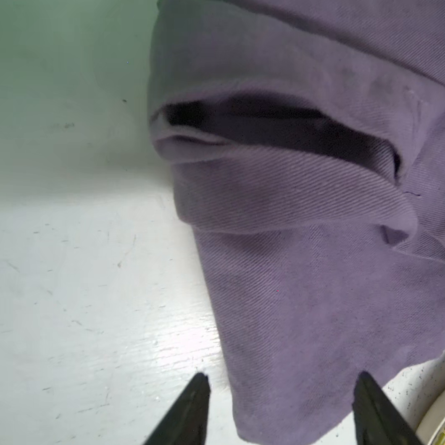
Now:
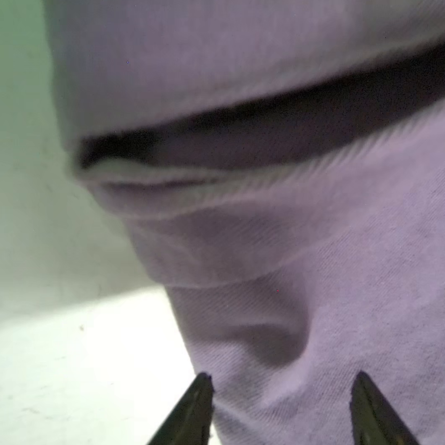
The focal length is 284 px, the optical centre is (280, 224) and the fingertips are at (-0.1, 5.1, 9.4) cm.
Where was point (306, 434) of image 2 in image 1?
[289, 365]
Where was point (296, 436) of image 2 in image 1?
[281, 363]
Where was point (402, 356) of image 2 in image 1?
[359, 315]
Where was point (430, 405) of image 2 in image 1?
[374, 354]
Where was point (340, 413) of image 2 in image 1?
[314, 352]
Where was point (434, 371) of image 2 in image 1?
[380, 329]
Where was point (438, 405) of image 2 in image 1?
[380, 354]
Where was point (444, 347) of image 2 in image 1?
[388, 313]
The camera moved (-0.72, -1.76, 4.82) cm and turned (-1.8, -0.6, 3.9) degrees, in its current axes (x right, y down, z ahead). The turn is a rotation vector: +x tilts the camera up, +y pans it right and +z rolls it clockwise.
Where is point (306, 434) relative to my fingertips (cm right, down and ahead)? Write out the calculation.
Match in image 1: (289, 365)
Lens distortion: small
With the camera's turn undone = (289, 365) rotated by (1.8, 0.6, -3.9) degrees = (301, 353)
Parallax in y = 353 − 434 = -81 px
Pixels from centre = 353 − 224 = 129 px
Depth = (focal length × move down − pixels from centre × move ahead) / parallax = (284 × (-1.76) − 129 × 4.82) / (-81) = (-499.84 − 621.78) / (-81) = -1121.62 / (-81) = 13.8 cm
Right of the camera ≈ 1.3 cm
Down from the camera ≈ 9.6 cm
Offset = (right, down, depth) − fingertips = (1.3, 9.6, 13.8) − (-0.1, 5.1, 9.4) = (1.4, 4.5, 4.4) cm
If I closed now, would that point be between the fingertips? no
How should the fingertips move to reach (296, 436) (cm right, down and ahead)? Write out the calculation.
Match in image 1: (281, 363)
Lens distortion: small
With the camera's turn undone = (281, 363) rotated by (1.8, 0.6, -3.9) degrees = (293, 352)
Parallax in y = 352 − 436 = -84 px
Pixels from centre = 352 − 224 = 128 px
Depth = (focal length × move down − pixels from centre × move ahead) / parallax = (284 × (-1.76) − 128 × 4.82) / (-84) = (-499.84 − 616.96) / (-84) = -1116.8 / (-84) = 13.3 cm
Right of the camera ≈ 0.7 cm
Down from the camera ≈ 9.3 cm
Offset = (right, down, depth) − fingertips = (0.7, 9.3, 13.3) − (-0.1, 5.1, 9.4) = (0.8, 4.2, 3.9) cm
If I closed now, would that point be between the fingertips? no
